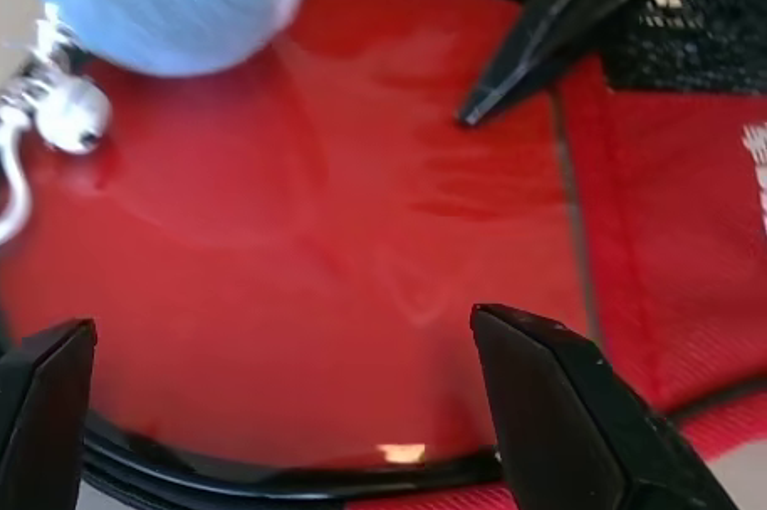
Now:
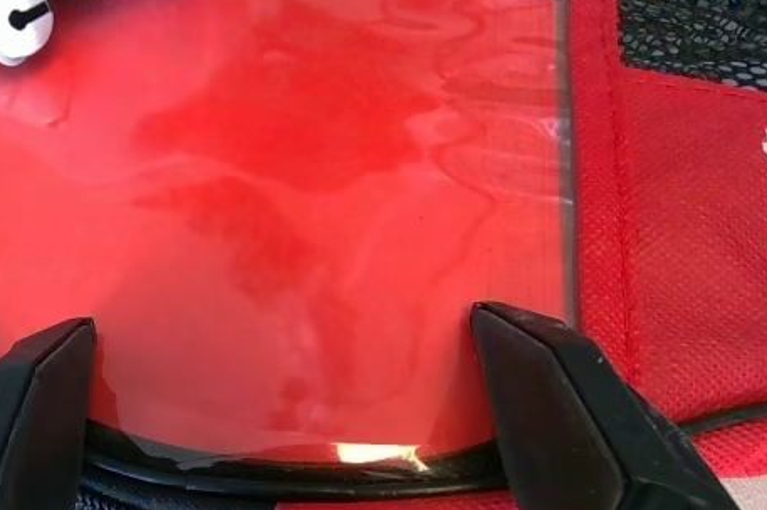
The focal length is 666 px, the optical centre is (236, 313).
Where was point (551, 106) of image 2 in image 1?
[551, 133]
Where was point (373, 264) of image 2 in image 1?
[409, 290]
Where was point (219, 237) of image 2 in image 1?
[271, 282]
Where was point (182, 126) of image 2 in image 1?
[227, 188]
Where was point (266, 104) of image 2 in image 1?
[298, 160]
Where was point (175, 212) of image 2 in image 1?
[230, 264]
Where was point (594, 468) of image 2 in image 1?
on the gripper
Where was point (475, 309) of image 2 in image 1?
on the gripper
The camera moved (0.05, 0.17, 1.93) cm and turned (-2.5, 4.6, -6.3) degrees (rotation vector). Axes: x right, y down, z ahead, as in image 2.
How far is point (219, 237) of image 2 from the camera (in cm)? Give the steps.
In image 1: (271, 282)
Lens distortion: small
With the camera's turn undone = (271, 282) rotated by (2.5, -4.6, 6.3) degrees = (222, 254)
Shift in y = 254 - 237 = 17 px
Pixels from centre = 254 - 313 = -59 px
Depth = (focal length * move down - pixels from centre * move ahead) / shift = (666 * 0.17 - (-59) * 1.93) / 17 = (113.22 - (-113.87)) / 17 = 227.09 / 17 = 13.4 cm
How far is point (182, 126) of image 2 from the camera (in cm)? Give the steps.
In image 1: (227, 188)
Lens distortion: small
With the camera's turn undone = (227, 188) rotated by (2.5, -4.6, 6.3) degrees = (189, 154)
Shift in y = 154 - 126 = 28 px
Pixels from centre = 154 - 313 = -159 px
Depth = (focal length * move down - pixels from centre * move ahead) / shift = (666 * 0.17 - (-159) * 1.93) / 28 = (113.22 - (-306.87)) / 28 = 420.09 / 28 = 15.0 cm
